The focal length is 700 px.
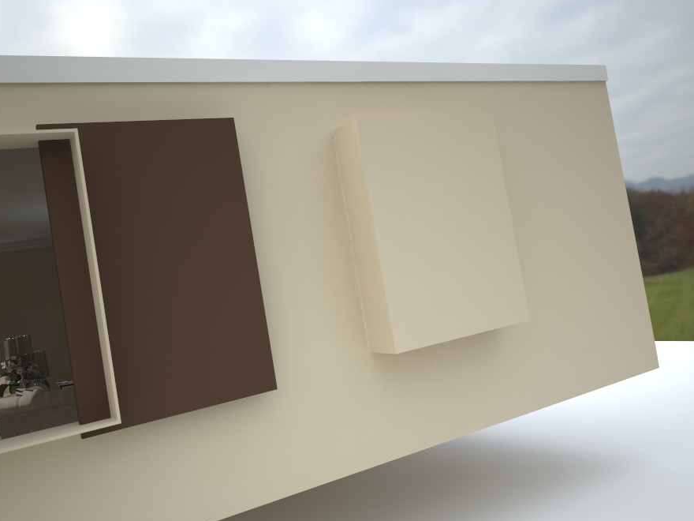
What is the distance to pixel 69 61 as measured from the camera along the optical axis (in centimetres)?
344

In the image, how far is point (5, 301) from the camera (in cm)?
1083

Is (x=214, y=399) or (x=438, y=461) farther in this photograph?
(x=438, y=461)

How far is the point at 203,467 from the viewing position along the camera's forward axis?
3.61 meters

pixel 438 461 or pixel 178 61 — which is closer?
pixel 178 61

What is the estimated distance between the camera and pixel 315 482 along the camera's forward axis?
393 cm

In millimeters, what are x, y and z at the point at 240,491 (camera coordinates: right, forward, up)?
(-557, 3702, -1208)

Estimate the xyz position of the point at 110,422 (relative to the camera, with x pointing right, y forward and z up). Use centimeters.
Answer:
(-106, 314, -73)

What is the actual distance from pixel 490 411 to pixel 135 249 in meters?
2.54

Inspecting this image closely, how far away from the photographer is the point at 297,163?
4056 millimetres

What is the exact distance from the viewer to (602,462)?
572 cm

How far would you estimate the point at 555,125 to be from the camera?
520cm

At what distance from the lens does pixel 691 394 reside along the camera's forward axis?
739 cm

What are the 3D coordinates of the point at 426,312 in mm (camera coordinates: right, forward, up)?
(460, 4080, -303)

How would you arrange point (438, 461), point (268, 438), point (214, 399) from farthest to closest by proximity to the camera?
1. point (438, 461)
2. point (268, 438)
3. point (214, 399)

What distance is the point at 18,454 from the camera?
3.19 metres

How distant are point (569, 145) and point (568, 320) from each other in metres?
1.31

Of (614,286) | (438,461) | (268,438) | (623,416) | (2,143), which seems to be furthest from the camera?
(623,416)

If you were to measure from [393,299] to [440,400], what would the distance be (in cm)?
85

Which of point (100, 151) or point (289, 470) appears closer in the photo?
point (100, 151)

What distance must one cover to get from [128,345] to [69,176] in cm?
85

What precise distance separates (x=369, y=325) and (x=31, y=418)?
10.1 ft

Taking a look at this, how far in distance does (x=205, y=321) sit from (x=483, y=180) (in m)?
1.98
